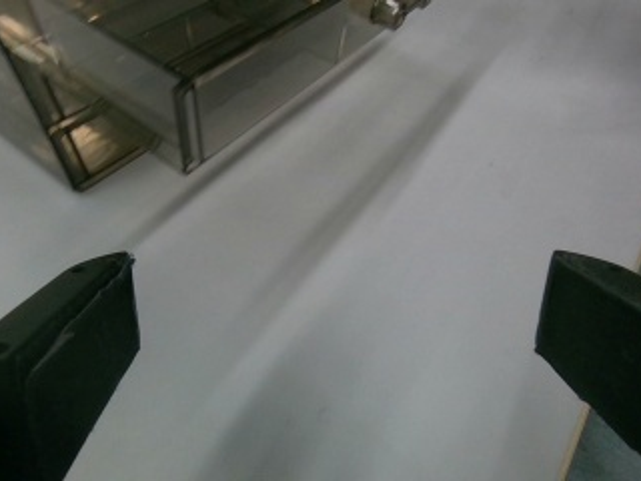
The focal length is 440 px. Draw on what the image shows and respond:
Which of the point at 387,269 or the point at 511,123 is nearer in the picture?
the point at 387,269

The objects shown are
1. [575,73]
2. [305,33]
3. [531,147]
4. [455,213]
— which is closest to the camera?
[305,33]

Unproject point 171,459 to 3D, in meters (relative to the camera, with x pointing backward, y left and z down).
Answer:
(-0.139, 0.049, 0.072)

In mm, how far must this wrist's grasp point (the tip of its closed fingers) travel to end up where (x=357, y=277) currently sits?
75

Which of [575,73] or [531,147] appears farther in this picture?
[575,73]

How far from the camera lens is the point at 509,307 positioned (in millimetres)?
186

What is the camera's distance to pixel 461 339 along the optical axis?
0.175 metres

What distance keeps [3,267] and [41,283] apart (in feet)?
0.066

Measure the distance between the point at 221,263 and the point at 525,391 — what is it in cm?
12.9

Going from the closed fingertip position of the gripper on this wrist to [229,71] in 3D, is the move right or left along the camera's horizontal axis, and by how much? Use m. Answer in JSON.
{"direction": "left", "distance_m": 0.027}

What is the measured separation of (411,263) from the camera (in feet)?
0.641

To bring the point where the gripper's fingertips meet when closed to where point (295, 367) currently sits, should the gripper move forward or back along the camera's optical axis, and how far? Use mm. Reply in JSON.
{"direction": "forward", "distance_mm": 48}

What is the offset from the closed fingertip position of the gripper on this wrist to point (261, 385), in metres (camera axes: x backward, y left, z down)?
(-0.042, 0.024, 0.045)

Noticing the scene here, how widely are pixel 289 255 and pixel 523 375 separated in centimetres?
10.3

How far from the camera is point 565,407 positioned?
16.3cm

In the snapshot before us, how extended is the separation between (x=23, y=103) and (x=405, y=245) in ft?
0.561

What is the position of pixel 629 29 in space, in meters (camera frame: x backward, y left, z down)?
(-0.347, -0.236, -0.162)

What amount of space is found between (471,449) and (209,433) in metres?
0.089

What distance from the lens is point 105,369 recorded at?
0.249 feet

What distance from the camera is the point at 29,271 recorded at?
6.83 inches

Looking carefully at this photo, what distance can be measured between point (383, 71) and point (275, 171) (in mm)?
117

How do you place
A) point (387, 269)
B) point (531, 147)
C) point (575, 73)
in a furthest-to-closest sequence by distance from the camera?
point (575, 73)
point (531, 147)
point (387, 269)

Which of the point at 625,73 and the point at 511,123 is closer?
the point at 511,123

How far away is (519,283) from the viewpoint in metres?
0.194

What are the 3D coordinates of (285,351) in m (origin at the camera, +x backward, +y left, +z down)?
(-0.165, 0.014, 0.042)

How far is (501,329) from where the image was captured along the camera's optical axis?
18.0 centimetres

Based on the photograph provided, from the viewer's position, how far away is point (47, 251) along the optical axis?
18.0 centimetres
